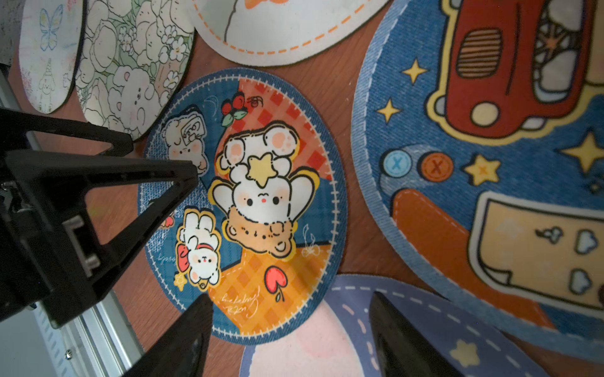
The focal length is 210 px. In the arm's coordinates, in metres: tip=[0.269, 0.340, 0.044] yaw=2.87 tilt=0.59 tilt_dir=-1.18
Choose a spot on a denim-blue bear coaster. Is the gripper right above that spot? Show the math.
Denim-blue bear coaster: pixel (258, 195)
Spot straight below the gripper: (314, 278)
Gap right in the picture ≈ -0.037 m
Gap up in the picture ≈ 0.044 m
Picture right, in the arm's axes = (cos(yaw), sin(yaw)) = (cos(2.87), sin(2.87)) = (-0.963, 0.268)
Picture up, in the arm's axes = (-sin(yaw), cos(yaw)) = (-0.268, -0.963)
Move = gap right · picture right + gap up · picture up = -0.037 · (-0.963, 0.268) + 0.044 · (-0.268, -0.963) = (0.024, -0.052) m
New position = tip + move = (0.269, 0.340) + (0.024, -0.052) = (0.293, 0.288) m
Length of the move = √(0.024² + (-0.052)²) = 0.057 m
Lined up (within 0.02 m)? 0.057 ≥ 0.02, so no
